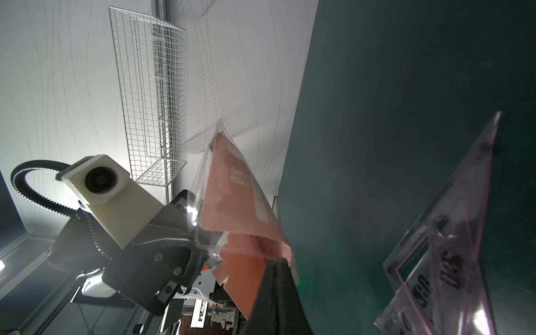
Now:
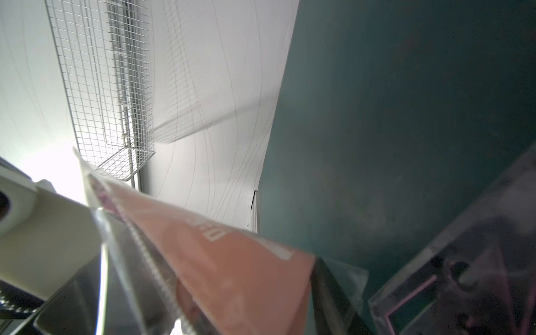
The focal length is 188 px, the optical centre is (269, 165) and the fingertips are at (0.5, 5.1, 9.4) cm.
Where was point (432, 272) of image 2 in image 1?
[425, 230]
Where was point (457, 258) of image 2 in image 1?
[441, 216]
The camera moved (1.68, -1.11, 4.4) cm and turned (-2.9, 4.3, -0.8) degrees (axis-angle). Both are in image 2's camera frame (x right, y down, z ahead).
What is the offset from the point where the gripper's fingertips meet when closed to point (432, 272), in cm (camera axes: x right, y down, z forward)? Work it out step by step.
In image 1: (425, 230)
Lens distortion: small
Without the rotation = (425, 230) rotated by (2.9, -4.3, 0.8) degrees = (400, 218)
Shift in y = 218 - 272 = -54 px
Pixels from centre = 218 - 165 = 53 px
Depth = (focal length * move down - pixels from centre * move ahead) / shift = (188 * (-1.11) - 53 * 4.4) / (-54) = (-208.68 - 233.2) / (-54) = -441.88 / (-54) = 8.2 cm
Right of the camera: about 7.1 cm
Down from the camera: about 4.4 cm
Offset = (right, down, depth) - fingertips = (7.1, 4.4, 8.2) - (0.5, 5.1, 9.4) = (6.6, -0.7, -1.2) cm
If I closed now, would that point be between the fingertips? no
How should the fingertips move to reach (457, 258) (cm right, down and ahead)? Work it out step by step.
In image 1: (441, 216)
Lens distortion: small
Without the rotation = (441, 216) rotated by (2.9, -4.3, 0.8) degrees = (414, 205)
Shift in y = 205 - 258 = -53 px
Pixels from centre = 205 - 165 = 40 px
Depth = (focal length * move down - pixels from centre * move ahead) / shift = (188 * (-1.11) - 40 * 4.4) / (-53) = (-208.68 - 176) / (-53) = -384.68 / (-53) = 7.3 cm
Right of the camera: about 7.3 cm
Down from the camera: about 3.4 cm
Offset = (right, down, depth) - fingertips = (7.3, 3.4, 7.3) - (0.5, 5.1, 9.4) = (6.8, -1.7, -2.1) cm
If I closed now, would that point be between the fingertips? no
